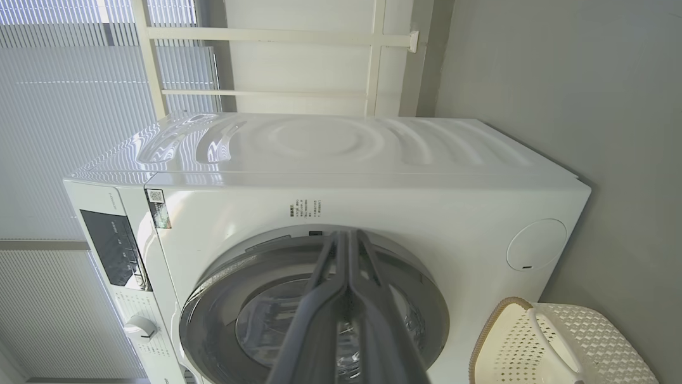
does the spot at pixel x=379, y=19 sit further than 670 mm away from the lens
(Y/N)
Y
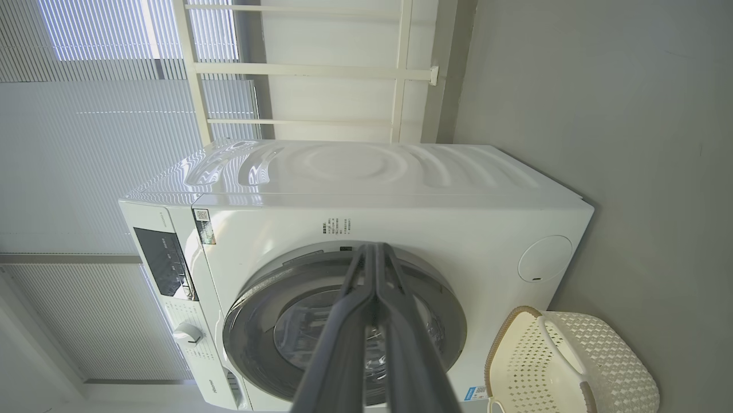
does the spot at pixel x=482, y=272 sit further than 1000 mm away from the lens
(Y/N)
N
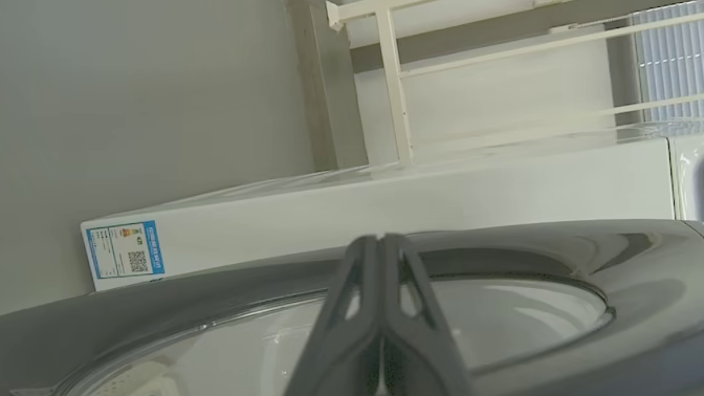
does the spot at pixel x=159, y=8 sit further than 1000 mm away from the lens
(Y/N)
N
